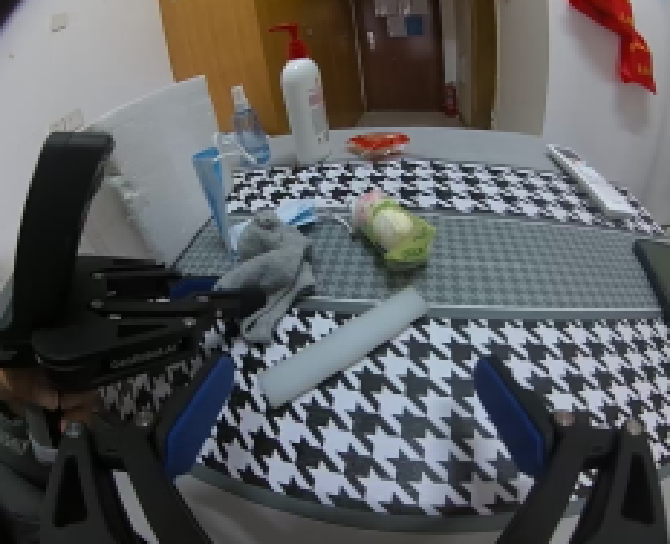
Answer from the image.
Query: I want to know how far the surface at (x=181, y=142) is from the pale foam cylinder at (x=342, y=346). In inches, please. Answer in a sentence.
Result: The distance from the surface at (x=181, y=142) to the pale foam cylinder at (x=342, y=346) is 9.9 inches.
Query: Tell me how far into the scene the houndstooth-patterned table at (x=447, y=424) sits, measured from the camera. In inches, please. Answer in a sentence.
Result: Seen from the camera, the houndstooth-patterned table at (x=447, y=424) lies at a depth of 4.8 inches.
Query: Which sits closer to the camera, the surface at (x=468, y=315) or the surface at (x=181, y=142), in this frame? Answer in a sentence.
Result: Weighing the surface at (x=468, y=315) against the surface at (x=181, y=142) for camera distance, the nearer is the surface at (x=468, y=315).
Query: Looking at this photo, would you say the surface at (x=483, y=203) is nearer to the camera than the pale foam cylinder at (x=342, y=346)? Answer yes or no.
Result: no
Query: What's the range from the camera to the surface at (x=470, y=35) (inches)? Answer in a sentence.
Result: The distance between the lens and the surface at (x=470, y=35) is 68.4 inches.
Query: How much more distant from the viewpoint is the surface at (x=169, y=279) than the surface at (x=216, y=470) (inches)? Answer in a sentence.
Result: From the viewpoint, the surface at (x=169, y=279) is farther than the surface at (x=216, y=470) by approximately 2.1 inches.
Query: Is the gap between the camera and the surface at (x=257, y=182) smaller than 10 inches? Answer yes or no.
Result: no
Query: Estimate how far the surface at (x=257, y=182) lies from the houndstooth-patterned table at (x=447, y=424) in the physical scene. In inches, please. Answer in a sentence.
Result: Going straight from the houndstooth-patterned table at (x=447, y=424) to the surface at (x=257, y=182) covers 13.7 inches.
